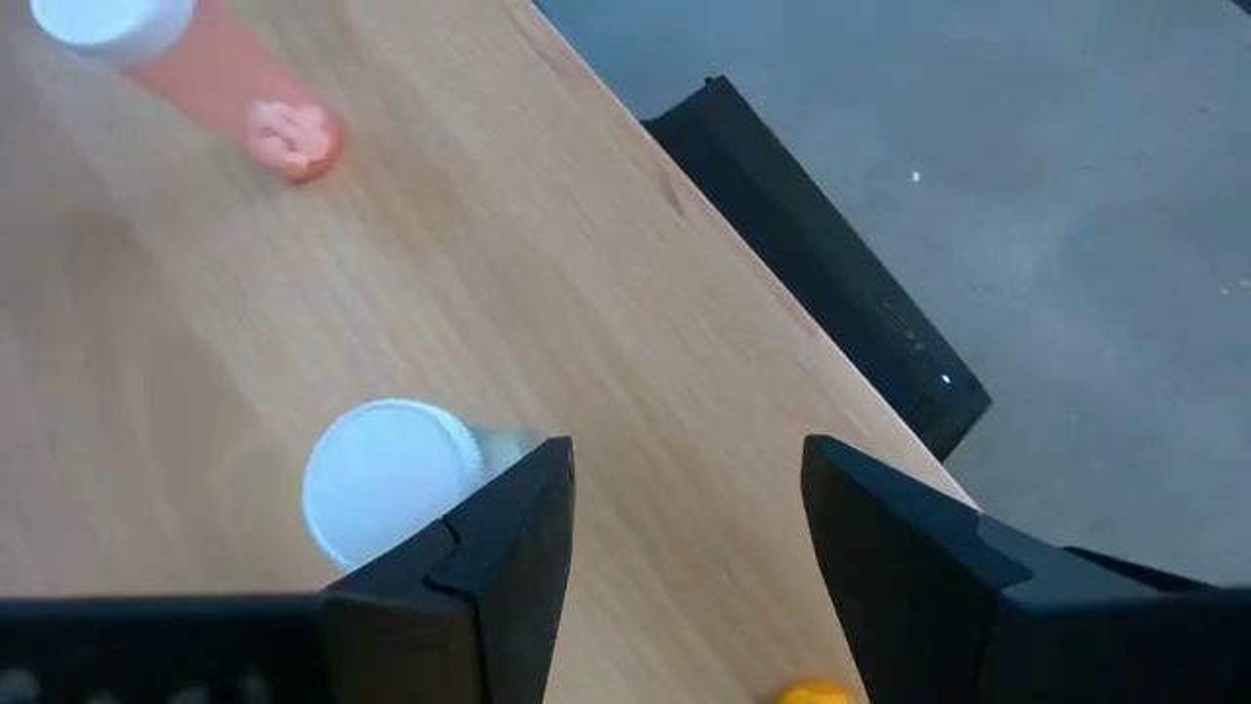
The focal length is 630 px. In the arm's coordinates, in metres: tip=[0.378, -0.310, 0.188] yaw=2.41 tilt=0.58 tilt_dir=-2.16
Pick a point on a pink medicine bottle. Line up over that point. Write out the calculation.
Pink medicine bottle: at (180, 45)
Spot straight below the gripper: (701, 468)
Offset right in the image ≈ -0.094 m
Offset up in the image ≈ 0.075 m
Image right, in the arm's axes = (cos(yaw), sin(yaw)) = (cos(2.41), sin(2.41)) = (-0.744, 0.668)
Image up, in the arm's axes = (-sin(yaw), cos(yaw)) = (-0.668, -0.744)
Move = offset right · image right + offset up · image up = -0.094 · (-0.744, 0.668) + 0.075 · (-0.668, -0.744) = (0.020, -0.119) m
Goal = tip + move = (0.378, -0.310) + (0.020, -0.119) = (0.398, -0.429) m
Distance to move = √(0.020² + (-0.119)²) = 0.121 m
Lined up already (within 0.02 m)? 0.121 ≥ 0.02, so no
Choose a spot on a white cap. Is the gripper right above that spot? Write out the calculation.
White cap: at (393, 472)
Spot straight below the gripper: (701, 468)
Offset right in the image ≈ -0.045 m
Offset up in the image ≈ -0.003 m
Image right, in the arm's axes = (cos(yaw), sin(yaw)) = (cos(2.41), sin(2.41)) = (-0.744, 0.668)
Image up, in the arm's axes = (-sin(yaw), cos(yaw)) = (-0.668, -0.744)
Move = offset right · image right + offset up · image up = -0.045 · (-0.744, 0.668) + (-0.003) · (-0.668, -0.744) = (0.035, -0.028) m
Goal = tip + move = (0.378, -0.310) + (0.035, -0.028) = (0.413, -0.338) m
Distance to move = √(0.035² + (-0.028)²) = 0.045 m
Lined up (within 0.02 m)? 0.045 ≥ 0.02, so no
